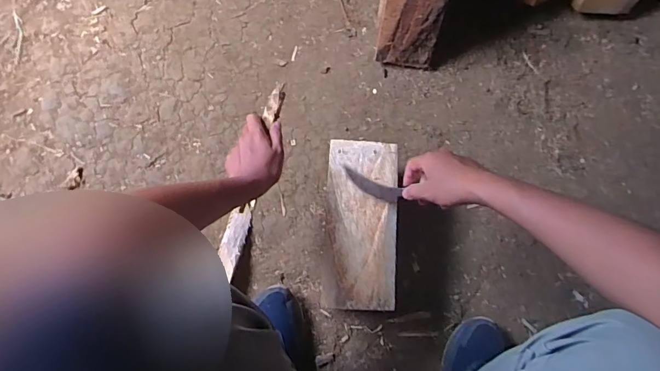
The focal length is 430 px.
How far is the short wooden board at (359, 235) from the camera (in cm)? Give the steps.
Opposite edges: (361, 140), (358, 309)
Actual span ≈ 27.4 cm
Span in the image = √((361 − 358)² + (309 − 140)²) = 169 px
Distance from the camera = focal length × actual span / span in the image = 430 × 27.4 / 169 = 69.7 cm
